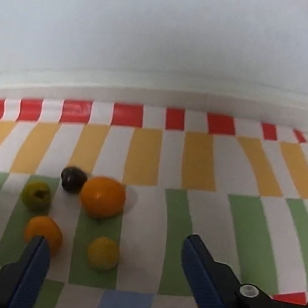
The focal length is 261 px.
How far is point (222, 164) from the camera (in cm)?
28.8
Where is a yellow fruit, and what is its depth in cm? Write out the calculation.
Pixel: (102, 252)
Edge pixels: (87, 254), (120, 254)
Size in pixels = 120 − 87 = 33 px
Actual size ≈ 2.5 cm
Depth = focal length × actual size / size in pixels = 261 × 2.5 / 33 = 19.8 cm
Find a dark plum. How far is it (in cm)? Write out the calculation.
Pixel: (73, 178)
Edge pixels: (64, 190), (79, 168)
Size in pixels = √((79 − 64)² + (190 − 168)²) = 27 px
Actual size ≈ 2.7 cm
Depth = focal length × actual size / size in pixels = 261 × 2.7 / 27 = 26.1 cm
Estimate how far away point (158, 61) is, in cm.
33.1
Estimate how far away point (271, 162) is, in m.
0.288
